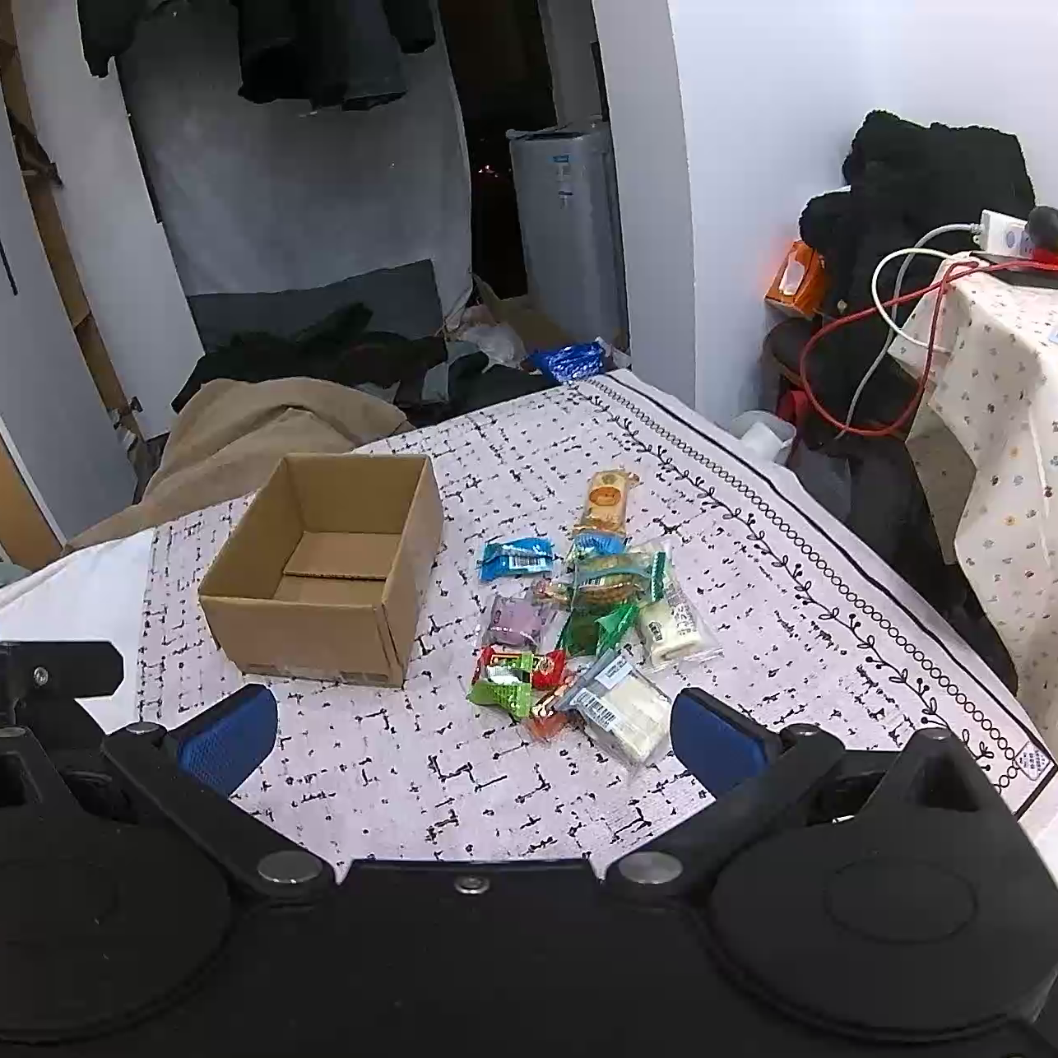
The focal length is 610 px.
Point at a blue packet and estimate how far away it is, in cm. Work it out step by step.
Pixel: (516, 559)
Edge pixels: (478, 562), (555, 555)
Size in pixels = sqrt((555 - 478)^2 + (562 - 555)^2) = 77 px
Physical size ≈ 6.8 cm
Distance from the camera = focal length * physical size / size in pixels = 610 * 6.8 / 77 = 53.9 cm
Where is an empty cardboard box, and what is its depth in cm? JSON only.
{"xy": [323, 576], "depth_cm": 55.8}
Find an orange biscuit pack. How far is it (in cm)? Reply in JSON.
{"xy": [605, 498], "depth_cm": 55.6}
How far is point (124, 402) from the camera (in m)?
1.775
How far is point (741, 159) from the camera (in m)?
0.812
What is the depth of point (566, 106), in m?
1.752
